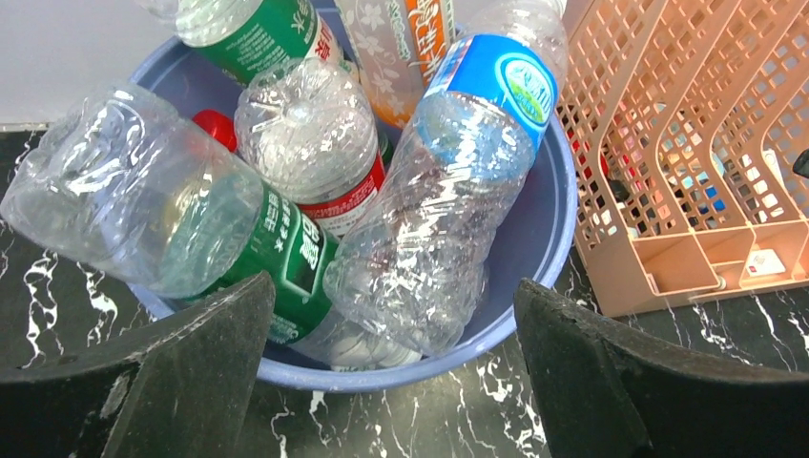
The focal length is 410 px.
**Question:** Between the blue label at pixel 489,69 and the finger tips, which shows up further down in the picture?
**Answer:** The finger tips are further down in the picture.

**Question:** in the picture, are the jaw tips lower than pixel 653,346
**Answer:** No.

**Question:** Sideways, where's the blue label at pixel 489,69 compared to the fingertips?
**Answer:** 4.3 centimeters to the right or so.

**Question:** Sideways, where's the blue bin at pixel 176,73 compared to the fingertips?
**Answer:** 11.5 centimeters to the left or so.

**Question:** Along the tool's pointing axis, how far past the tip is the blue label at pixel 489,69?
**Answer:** 9.3 centimeters or so.

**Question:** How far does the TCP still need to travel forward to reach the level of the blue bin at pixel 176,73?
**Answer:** Something like 11.9 centimeters.

